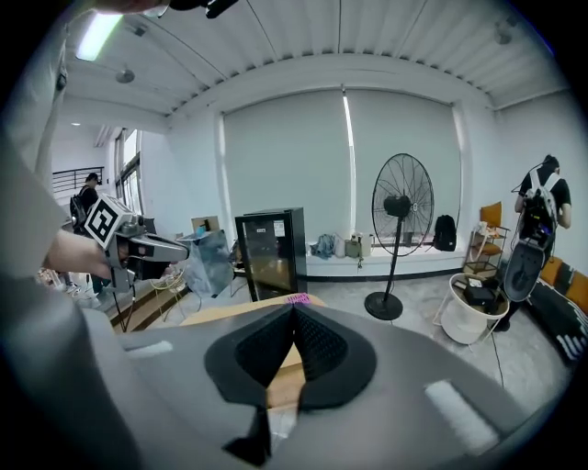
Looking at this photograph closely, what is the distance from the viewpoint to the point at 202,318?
0.760m

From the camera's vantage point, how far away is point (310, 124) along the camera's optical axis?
1.447m

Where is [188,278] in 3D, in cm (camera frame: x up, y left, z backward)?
(-58.0, 145.3, -162.6)

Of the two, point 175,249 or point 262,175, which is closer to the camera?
point 175,249

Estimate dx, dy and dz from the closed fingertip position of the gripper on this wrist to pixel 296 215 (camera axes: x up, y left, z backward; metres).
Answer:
(0.207, -0.024, -0.884)

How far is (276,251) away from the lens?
0.948 meters

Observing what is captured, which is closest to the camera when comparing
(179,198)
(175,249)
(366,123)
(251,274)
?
(175,249)

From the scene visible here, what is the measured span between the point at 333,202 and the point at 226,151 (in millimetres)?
1690

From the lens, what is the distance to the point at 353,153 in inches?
57.70

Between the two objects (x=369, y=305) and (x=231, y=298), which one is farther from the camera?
(x=231, y=298)

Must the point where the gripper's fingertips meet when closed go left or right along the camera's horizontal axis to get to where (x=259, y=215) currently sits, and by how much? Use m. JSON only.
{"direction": "left", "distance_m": 0.215}

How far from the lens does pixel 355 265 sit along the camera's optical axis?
1634 millimetres

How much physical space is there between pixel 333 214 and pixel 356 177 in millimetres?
533

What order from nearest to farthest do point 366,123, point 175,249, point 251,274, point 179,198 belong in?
point 175,249
point 251,274
point 366,123
point 179,198

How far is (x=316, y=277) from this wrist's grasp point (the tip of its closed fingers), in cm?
178.2

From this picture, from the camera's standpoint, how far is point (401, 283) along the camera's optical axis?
1.515 metres

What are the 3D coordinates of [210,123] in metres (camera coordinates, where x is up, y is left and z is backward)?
(1.619, 1.183, -1.490)

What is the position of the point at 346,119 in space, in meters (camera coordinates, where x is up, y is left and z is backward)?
(1.425, -0.643, -1.345)

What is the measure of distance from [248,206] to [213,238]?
65.2 centimetres

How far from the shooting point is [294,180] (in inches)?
66.98

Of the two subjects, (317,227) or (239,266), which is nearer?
(239,266)

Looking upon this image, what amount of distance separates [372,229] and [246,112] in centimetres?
237.7

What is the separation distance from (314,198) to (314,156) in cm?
52.8

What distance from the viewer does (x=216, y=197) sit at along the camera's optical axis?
1.794 m

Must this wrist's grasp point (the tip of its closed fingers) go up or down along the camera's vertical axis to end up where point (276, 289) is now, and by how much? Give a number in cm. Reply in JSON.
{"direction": "down", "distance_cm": 37.1}

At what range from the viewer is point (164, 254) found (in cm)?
18.0

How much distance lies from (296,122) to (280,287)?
1888mm
